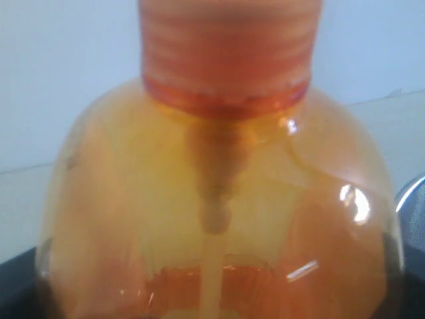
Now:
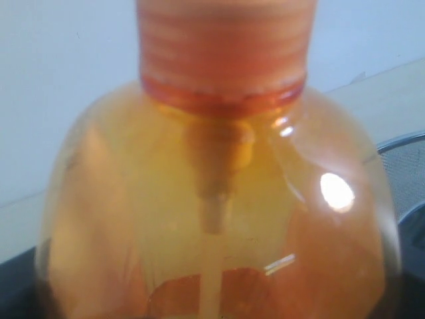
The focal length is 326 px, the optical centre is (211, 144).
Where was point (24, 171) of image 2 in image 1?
[61, 137]
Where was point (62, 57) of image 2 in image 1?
[127, 28]
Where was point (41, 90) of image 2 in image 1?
[98, 57]
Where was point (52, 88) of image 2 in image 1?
[109, 57]
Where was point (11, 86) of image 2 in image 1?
[69, 49]
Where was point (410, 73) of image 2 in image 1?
out of view
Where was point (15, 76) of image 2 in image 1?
[76, 39]
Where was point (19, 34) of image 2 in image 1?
out of view
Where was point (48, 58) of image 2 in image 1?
[113, 27]
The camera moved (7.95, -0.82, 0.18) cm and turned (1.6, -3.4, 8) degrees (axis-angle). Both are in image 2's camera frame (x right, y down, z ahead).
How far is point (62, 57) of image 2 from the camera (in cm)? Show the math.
Match in image 1: (127, 28)
Lens distortion: small
Without the rotation = (127, 28) rotated by (-1.6, 3.4, -8) degrees = (134, 51)
Parallax in x = 134 - 62 = 72 px
Pixels from centre = 134 - 211 = -77 px
Depth = (focal length * move right - pixels from centre * move ahead) / parallax = (326 * 7.95 - (-77) * 0.18) / 72 = (2591.7 - (-13.86)) / 72 = 2605.56 / 72 = 36.2 cm
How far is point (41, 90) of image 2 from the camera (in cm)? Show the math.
Match in image 1: (98, 57)
Lens distortion: small
Without the rotation = (98, 57) rotated by (-1.6, 3.4, -8) degrees = (110, 83)
Parallax in x = 110 - 41 = 69 px
Pixels from centre = 110 - 211 = -101 px
Depth = (focal length * move right - pixels from centre * move ahead) / parallax = (326 * 7.95 - (-101) * 0.18) / 69 = (2591.7 - (-18.18)) / 69 = 2609.88 / 69 = 37.8 cm
